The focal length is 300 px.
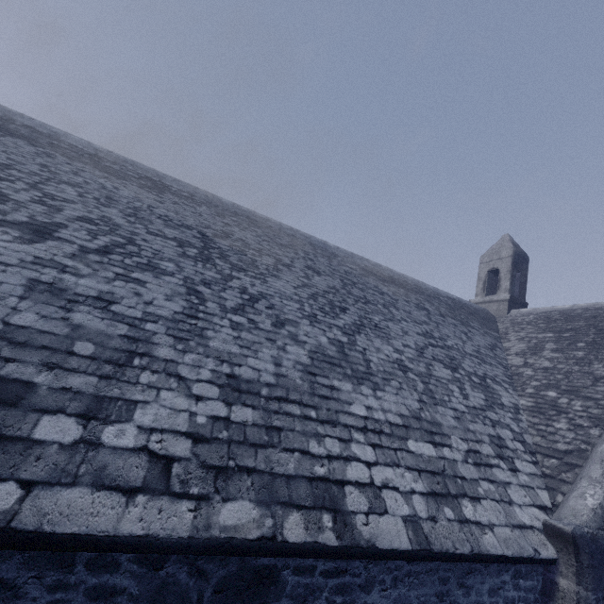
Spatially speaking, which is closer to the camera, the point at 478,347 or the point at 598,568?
the point at 598,568

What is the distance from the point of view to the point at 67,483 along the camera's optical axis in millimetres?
2516

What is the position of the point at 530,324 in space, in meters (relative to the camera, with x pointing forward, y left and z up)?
(11.21, -8.50, -0.82)

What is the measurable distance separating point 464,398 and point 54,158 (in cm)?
1109

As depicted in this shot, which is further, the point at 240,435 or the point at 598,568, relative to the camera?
the point at 598,568

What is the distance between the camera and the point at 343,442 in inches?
164

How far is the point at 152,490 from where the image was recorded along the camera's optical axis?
108 inches

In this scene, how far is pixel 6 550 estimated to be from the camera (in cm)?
231

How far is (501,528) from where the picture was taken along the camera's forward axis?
165 inches

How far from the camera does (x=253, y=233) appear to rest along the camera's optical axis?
8.95 m

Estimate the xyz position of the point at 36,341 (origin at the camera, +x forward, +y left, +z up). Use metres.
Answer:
(3.35, 2.94, -0.43)

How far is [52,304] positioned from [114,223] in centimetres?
280

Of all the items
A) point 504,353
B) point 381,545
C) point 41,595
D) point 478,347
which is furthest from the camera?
point 504,353

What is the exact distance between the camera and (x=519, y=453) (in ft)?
19.2

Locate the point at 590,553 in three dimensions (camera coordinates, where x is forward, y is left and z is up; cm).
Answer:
(414, -395, -345)

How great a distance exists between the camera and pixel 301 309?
253 inches

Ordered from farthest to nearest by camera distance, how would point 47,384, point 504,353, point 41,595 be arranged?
point 504,353 > point 47,384 > point 41,595

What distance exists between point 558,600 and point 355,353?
4.37 meters

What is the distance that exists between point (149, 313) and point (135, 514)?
2.60m

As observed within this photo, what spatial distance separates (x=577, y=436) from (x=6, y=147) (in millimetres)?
13543

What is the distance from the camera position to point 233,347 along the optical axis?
463 centimetres

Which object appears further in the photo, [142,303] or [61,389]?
[142,303]

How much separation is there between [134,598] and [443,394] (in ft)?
19.0
